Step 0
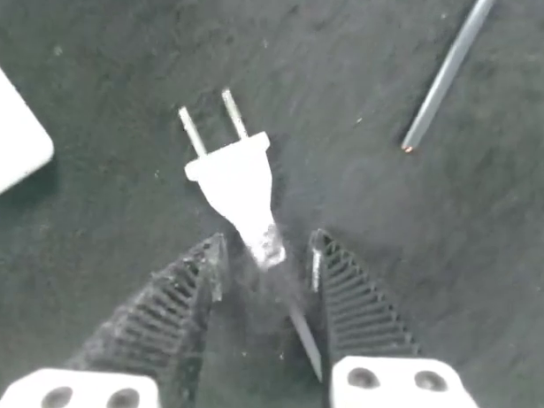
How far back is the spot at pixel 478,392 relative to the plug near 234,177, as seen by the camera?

3.1 cm

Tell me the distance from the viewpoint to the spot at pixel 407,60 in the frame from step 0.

12.2 cm

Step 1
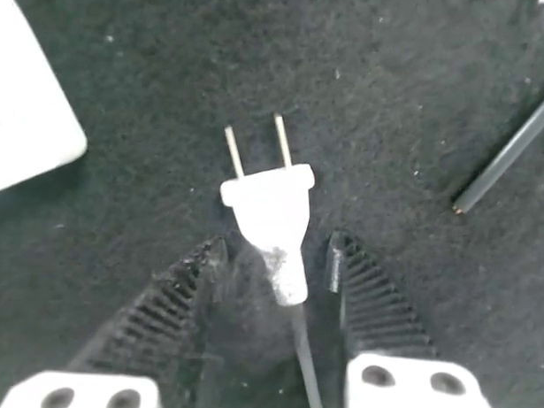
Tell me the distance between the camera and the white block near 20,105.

9.5 cm

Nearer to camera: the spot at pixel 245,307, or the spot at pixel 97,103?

the spot at pixel 97,103

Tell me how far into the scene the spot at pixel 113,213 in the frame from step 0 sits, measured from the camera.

12.2 cm

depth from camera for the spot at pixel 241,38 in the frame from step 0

11.5 cm

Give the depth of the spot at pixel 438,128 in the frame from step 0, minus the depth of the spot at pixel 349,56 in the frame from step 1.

2.3 cm

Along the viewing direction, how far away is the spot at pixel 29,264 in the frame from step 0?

12.2 cm

